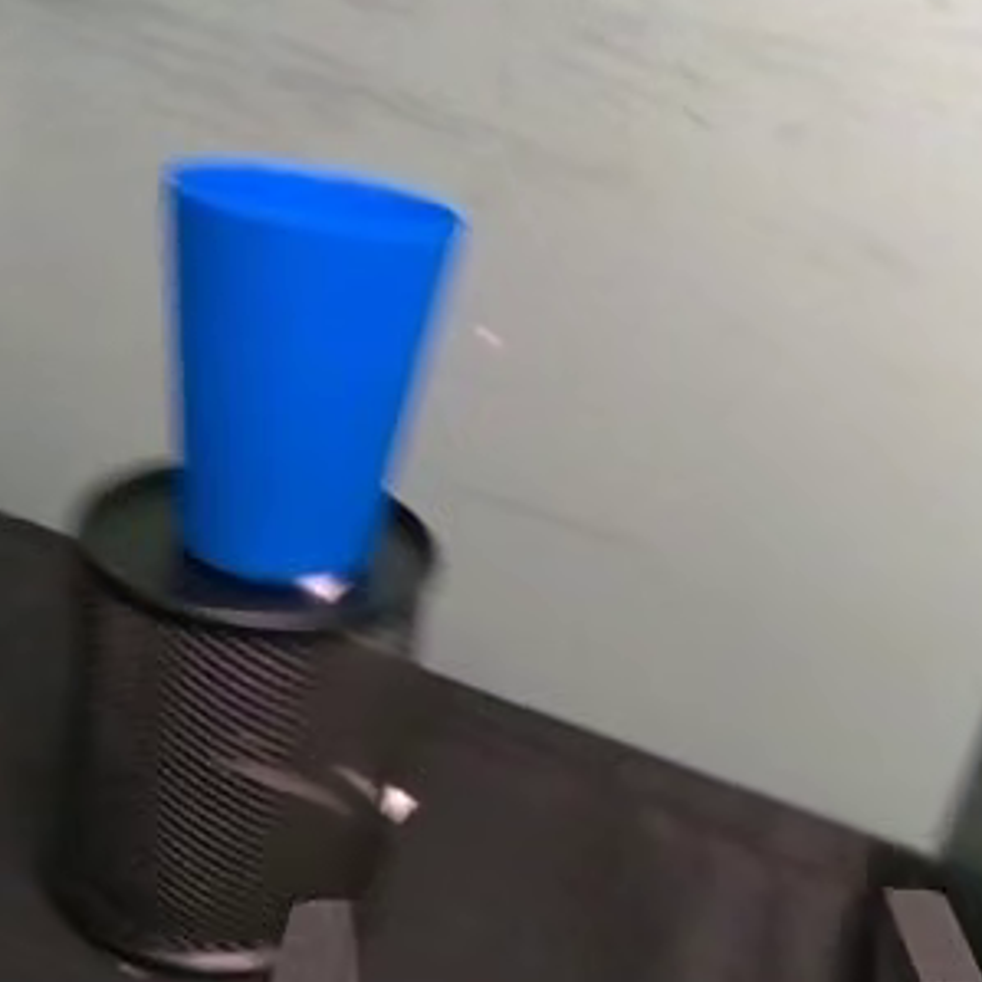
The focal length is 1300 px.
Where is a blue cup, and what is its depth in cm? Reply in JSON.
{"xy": [310, 274], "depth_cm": 25.2}
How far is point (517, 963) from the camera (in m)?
0.331
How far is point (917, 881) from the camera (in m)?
0.393
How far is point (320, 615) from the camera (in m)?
0.273
